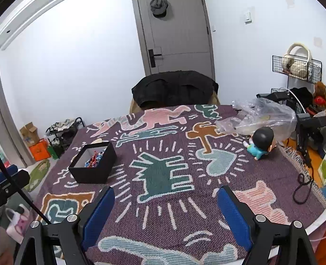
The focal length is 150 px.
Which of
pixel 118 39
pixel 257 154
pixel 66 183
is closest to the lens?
pixel 257 154

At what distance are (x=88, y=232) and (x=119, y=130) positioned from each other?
571 mm

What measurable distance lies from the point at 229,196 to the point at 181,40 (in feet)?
6.102

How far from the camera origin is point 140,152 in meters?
0.438

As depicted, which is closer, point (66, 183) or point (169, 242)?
point (169, 242)

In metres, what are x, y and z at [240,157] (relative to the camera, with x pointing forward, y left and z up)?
(0.347, -0.204, -0.062)

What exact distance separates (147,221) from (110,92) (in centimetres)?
179.1

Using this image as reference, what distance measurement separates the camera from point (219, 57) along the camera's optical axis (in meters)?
1.468

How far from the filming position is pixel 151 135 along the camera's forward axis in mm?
516

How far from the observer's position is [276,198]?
8.47 inches

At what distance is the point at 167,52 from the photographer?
1592 millimetres

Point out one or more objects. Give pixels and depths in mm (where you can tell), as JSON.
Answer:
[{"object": "clear plastic bag", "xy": [259, 121]}, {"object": "black cable", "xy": [303, 189]}, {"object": "beads", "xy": [94, 158], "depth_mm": 382}]

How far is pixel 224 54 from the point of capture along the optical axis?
4.417ft

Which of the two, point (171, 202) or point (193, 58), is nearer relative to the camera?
point (171, 202)

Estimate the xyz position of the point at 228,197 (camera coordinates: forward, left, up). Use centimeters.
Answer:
(8.3, -4.3, -4.2)

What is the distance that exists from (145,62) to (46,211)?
1725mm

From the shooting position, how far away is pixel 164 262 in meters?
0.163

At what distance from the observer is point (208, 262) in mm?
151
